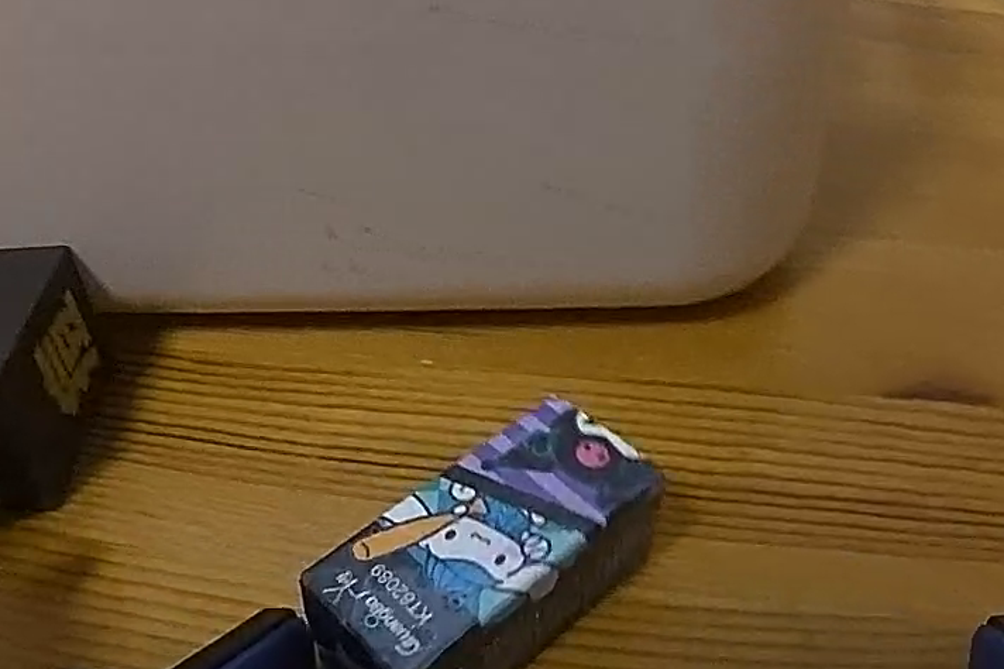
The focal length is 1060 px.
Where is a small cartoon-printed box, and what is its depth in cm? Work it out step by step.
Position in the image: (497, 551)
Edge pixels: (423, 483), (553, 637)
Apparent size = sqrt((553 - 423)**2 + (637 - 483)**2) = 202 px
Actual size ~ 3.0 cm
Depth = focal length * actual size / apparent size = 1060 * 3.0 / 202 = 15.7 cm
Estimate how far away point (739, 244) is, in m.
0.195
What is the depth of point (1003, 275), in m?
0.225
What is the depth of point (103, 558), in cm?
16.6
